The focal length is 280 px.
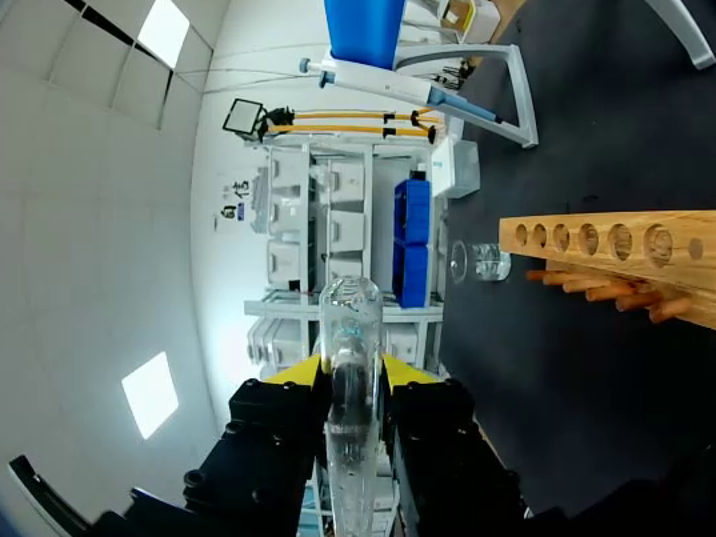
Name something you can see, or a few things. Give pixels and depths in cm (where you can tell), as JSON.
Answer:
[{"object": "glass beaker", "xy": [482, 263]}, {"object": "tube", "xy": [351, 439], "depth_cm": 11.4}, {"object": "rack", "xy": [615, 257]}]

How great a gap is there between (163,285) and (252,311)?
931mm

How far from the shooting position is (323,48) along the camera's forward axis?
210.8 cm

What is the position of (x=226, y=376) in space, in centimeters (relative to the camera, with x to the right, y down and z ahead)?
(-139.7, 116.6, 260.8)

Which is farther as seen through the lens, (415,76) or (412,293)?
(415,76)

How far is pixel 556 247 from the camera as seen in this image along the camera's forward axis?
175 millimetres

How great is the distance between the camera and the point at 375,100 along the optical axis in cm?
217.9

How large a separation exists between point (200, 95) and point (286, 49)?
0.985 metres

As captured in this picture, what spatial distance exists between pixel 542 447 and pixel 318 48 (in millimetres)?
3077

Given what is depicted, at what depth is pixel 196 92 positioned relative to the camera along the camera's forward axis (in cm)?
204.5

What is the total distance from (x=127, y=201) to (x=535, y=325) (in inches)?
89.82

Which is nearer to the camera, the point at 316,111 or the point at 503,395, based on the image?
the point at 503,395

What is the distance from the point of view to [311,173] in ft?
5.402

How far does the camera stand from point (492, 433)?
0.383 metres

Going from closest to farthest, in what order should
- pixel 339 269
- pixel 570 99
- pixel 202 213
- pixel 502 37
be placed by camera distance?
pixel 570 99 < pixel 502 37 < pixel 339 269 < pixel 202 213

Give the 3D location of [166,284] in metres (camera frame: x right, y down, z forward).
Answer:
(-1.668, 0.158, 2.036)

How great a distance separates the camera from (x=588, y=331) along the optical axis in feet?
0.688

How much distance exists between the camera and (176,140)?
1.938 m
